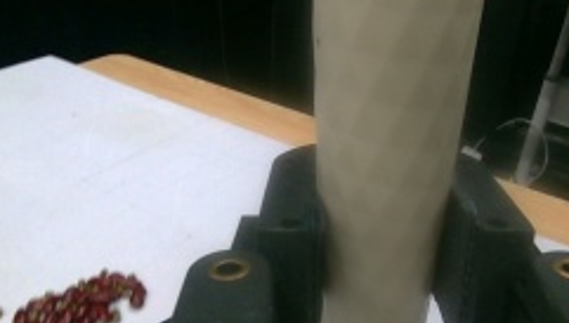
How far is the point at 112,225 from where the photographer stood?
382 millimetres

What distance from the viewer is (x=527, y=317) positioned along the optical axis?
6.9 cm

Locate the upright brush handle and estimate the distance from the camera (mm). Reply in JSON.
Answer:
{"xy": [400, 128], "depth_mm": 72}

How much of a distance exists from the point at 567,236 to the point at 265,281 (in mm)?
403

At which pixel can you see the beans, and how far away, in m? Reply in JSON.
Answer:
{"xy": [81, 302], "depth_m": 0.314}

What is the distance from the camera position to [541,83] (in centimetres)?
152.5

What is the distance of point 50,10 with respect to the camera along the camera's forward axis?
1.22m

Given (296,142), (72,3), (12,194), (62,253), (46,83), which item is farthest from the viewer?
(72,3)

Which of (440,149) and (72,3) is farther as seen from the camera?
(72,3)

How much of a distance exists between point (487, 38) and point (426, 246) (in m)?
1.71

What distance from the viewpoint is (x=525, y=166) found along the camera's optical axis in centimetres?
155.4

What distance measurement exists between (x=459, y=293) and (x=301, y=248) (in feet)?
0.09

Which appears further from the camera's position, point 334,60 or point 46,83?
point 46,83

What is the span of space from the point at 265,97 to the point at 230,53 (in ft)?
0.59

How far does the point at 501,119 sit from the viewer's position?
168.1 centimetres

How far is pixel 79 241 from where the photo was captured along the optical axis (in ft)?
1.20

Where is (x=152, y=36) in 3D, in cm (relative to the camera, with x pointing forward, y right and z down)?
(148.1, -36.4, -34.9)

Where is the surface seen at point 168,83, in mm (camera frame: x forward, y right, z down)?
(651, -140, -96)

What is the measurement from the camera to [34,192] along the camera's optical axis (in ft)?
1.37
